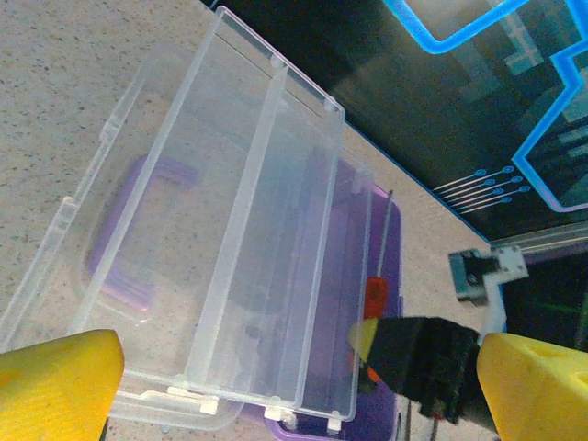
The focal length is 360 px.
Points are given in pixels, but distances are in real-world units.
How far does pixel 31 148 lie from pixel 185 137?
0.414 feet

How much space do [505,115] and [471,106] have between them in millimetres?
55

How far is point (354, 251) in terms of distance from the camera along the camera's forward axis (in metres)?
0.332

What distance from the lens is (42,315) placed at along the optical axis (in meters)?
0.236

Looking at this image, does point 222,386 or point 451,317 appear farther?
point 451,317

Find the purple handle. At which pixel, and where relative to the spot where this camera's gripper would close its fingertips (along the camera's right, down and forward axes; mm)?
(139, 243), offset (-128, -15, 198)

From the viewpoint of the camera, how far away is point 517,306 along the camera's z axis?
0.776 m

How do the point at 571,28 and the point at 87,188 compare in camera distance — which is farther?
the point at 571,28

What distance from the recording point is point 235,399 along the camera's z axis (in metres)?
0.180

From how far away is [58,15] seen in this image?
11.60 inches

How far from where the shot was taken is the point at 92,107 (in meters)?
0.294

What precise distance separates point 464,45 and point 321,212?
331 millimetres

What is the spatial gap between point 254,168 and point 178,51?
212 millimetres

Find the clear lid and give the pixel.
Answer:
(231, 258)

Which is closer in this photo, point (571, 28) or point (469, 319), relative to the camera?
point (571, 28)

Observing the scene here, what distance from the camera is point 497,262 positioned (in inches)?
10.30

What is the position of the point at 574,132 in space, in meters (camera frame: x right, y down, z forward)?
(0.416, -0.129, 0.524)

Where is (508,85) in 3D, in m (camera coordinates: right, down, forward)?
(0.286, -0.179, 0.472)

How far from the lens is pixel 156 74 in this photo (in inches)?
13.49
